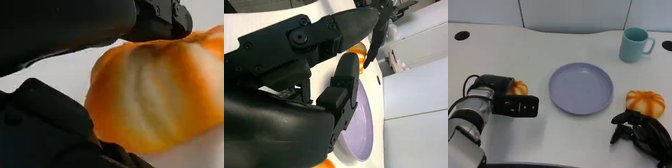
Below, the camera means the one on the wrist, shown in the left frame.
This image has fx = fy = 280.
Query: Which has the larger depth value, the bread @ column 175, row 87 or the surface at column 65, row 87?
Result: the surface at column 65, row 87
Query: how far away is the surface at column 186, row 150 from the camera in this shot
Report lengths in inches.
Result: about 5.8 inches
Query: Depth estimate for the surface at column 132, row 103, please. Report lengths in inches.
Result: about 5.6 inches
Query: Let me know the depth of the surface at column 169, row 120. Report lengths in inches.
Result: about 5.5 inches
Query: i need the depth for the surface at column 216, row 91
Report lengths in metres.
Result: about 0.136 metres
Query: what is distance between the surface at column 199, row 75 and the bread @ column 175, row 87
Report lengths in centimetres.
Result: about 1.3 centimetres
